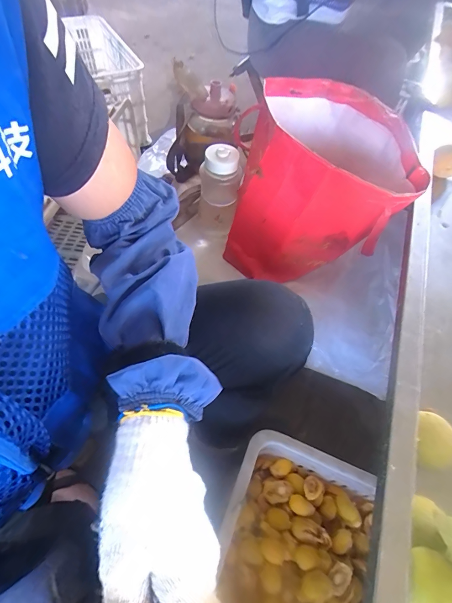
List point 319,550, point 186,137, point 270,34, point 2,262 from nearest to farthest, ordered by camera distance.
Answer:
point 2,262 → point 319,550 → point 186,137 → point 270,34

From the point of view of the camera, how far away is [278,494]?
0.477 m

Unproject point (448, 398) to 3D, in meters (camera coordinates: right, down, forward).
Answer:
(0.268, 0.116, 0.392)

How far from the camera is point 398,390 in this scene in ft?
1.089

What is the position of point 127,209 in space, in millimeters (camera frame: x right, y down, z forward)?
(-86, -80, 285)

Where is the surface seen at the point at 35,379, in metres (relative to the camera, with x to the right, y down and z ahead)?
(-0.132, 0.054, 0.225)

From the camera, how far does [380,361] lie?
1.906 ft

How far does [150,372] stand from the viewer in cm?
22.6

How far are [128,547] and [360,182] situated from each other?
43.3 centimetres

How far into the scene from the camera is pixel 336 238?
528 millimetres

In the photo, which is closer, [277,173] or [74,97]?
[74,97]

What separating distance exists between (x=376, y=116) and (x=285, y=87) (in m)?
0.153

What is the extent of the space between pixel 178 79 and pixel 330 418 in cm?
74.5

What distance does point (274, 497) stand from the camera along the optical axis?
0.476 metres

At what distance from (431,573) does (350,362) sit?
35.3cm

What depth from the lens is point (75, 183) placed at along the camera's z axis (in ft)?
0.736

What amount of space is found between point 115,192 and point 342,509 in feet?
1.694

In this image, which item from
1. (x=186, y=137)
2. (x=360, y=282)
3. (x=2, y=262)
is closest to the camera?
(x=2, y=262)

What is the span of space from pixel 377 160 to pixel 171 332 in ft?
1.547

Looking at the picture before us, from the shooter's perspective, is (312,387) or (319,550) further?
(312,387)

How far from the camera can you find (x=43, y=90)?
173 mm

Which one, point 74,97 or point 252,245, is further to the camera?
point 252,245

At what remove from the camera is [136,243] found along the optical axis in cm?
28.6
